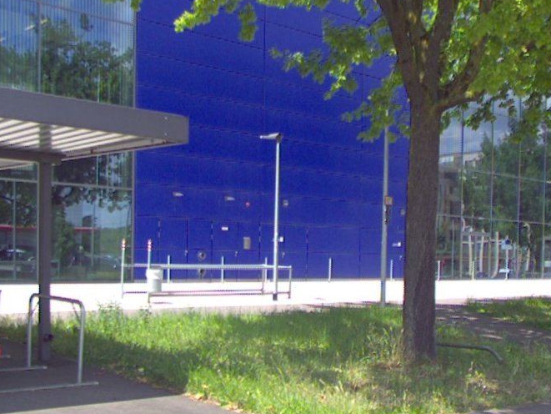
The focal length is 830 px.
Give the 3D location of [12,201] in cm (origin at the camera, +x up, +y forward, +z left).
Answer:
(27, 4096, 1317)

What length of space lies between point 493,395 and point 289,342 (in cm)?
384

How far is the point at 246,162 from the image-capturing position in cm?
3046

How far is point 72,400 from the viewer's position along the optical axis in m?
7.59

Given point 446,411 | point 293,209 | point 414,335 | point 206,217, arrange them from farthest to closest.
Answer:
point 293,209 → point 206,217 → point 414,335 → point 446,411

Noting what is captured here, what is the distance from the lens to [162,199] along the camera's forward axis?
91.1 feet

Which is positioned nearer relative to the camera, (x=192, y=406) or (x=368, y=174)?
(x=192, y=406)

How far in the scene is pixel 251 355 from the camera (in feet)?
36.4

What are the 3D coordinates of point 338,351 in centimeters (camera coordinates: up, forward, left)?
(-188, 1113, -85)

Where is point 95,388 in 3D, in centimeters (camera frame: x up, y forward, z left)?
(-177, 819, 182)

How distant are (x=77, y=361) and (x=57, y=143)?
258 cm

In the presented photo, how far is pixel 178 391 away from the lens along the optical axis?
827cm

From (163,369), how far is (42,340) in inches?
75.6

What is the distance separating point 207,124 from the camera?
29250mm

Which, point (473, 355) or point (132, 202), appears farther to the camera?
point (132, 202)

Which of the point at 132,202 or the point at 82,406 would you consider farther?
the point at 132,202

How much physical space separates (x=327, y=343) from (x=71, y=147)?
5054 millimetres

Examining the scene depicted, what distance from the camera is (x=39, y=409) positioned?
7078mm

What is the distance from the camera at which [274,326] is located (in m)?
13.5

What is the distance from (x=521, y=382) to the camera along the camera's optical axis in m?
10.1

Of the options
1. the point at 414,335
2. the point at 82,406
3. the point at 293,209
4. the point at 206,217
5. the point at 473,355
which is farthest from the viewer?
the point at 293,209

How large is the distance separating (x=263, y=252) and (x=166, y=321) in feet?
57.2

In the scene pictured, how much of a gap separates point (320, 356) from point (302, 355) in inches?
15.0
